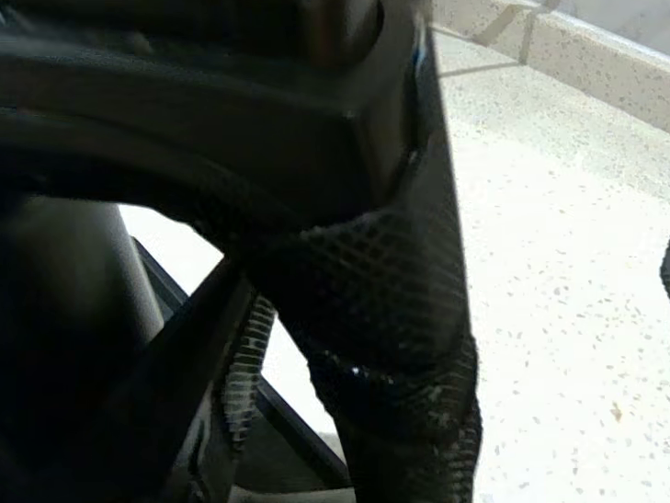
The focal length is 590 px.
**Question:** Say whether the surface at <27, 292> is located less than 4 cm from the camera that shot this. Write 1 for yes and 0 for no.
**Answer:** 0

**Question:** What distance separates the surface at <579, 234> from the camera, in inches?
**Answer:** Estimated at 12 in.

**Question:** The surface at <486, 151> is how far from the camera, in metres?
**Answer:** That's 0.39 m.

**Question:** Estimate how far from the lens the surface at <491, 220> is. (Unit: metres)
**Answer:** 0.33 m.

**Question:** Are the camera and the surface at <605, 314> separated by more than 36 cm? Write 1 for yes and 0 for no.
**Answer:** 0

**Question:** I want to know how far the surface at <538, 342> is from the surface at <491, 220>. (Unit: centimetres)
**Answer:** Around 9 cm, point to point.

